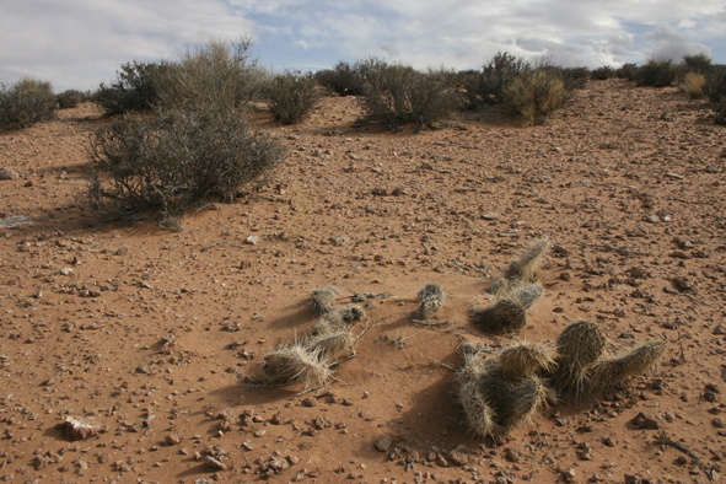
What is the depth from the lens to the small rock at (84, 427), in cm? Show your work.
Edges: (64, 425), (100, 427)
Actual span across the view ≈ 22.9 cm
Apparent span = √((100 − 64)² + (427 − 425)²) = 36 px
Focal length ≈ 460 px
Depth = focal length × actual span ÷ apparent span = 460 × 22.9 ÷ 36 = 292.6 cm
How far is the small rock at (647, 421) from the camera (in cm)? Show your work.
Edges: (633, 417), (659, 427)
Actual span across the view ≈ 17.3 cm
Apparent span = √((659 − 633)² + (427 − 417)²) = 28 px
Depth = focal length × actual span ÷ apparent span = 460 × 17.3 ÷ 28 = 284.2 cm
